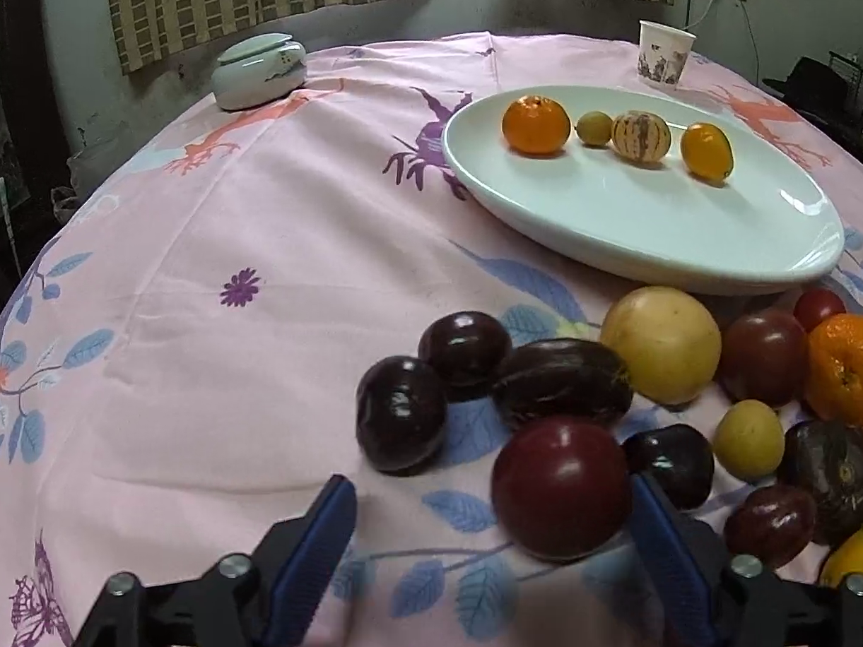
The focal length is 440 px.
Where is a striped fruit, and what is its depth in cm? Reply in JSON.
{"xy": [641, 138], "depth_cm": 24.0}
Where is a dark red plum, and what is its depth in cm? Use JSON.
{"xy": [563, 489], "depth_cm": 9.7}
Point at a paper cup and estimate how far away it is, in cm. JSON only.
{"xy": [666, 55], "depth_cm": 38.6}
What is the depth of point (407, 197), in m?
0.236
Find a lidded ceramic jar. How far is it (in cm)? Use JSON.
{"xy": [259, 73], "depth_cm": 39.4}
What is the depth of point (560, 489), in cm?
9.7
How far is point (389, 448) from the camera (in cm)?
12.2
